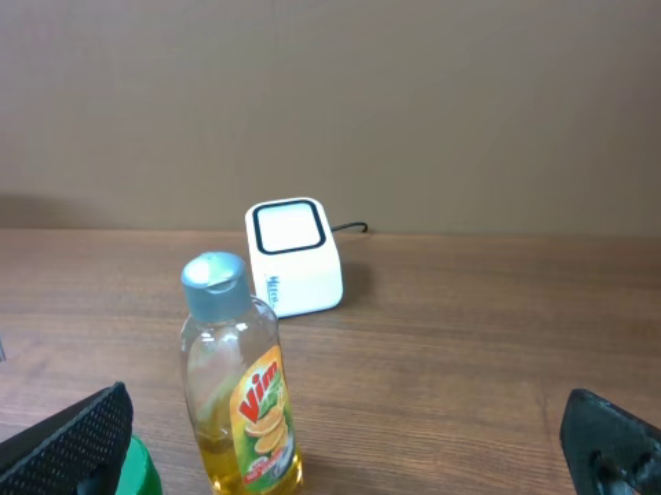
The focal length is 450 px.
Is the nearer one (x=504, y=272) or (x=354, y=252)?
(x=504, y=272)

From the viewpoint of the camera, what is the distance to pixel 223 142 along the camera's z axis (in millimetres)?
634

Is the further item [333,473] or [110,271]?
[110,271]

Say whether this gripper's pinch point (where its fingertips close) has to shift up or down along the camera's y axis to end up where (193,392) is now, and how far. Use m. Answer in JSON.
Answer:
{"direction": "down", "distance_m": 0.043}

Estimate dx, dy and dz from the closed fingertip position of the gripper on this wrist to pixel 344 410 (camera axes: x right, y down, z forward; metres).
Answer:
(0.008, 0.091, 0.250)

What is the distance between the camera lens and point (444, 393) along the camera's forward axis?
1.146ft

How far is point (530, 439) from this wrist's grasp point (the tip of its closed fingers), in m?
0.267

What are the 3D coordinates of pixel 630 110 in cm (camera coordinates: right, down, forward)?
(34.7, -15.9, 49.9)

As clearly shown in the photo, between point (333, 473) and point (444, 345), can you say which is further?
point (444, 345)

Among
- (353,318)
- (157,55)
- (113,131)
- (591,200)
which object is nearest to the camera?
(353,318)

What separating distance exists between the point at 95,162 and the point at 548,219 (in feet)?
2.191

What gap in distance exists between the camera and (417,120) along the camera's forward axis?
559 millimetres

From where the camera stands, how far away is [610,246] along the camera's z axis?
54.2cm

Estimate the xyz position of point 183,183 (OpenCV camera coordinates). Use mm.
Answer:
(-220, -96, 679)

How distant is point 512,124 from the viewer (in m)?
0.535

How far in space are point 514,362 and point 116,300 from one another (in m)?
0.437

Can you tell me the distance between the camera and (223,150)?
0.640 m

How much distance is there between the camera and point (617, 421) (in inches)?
2.94

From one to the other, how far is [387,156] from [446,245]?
0.142 meters

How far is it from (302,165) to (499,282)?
0.304m

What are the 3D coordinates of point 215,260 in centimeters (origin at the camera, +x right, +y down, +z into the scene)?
(-5.7, 0.6, 22.3)

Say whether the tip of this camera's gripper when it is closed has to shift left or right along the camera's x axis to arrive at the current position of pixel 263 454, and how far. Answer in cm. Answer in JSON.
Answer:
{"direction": "left", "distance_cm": 4.1}

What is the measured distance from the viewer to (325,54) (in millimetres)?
550

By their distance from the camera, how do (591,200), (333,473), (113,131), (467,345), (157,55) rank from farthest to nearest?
(113,131), (157,55), (591,200), (467,345), (333,473)

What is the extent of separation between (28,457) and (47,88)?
745 millimetres

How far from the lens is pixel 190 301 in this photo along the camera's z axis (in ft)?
0.733

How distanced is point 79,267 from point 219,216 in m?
0.202
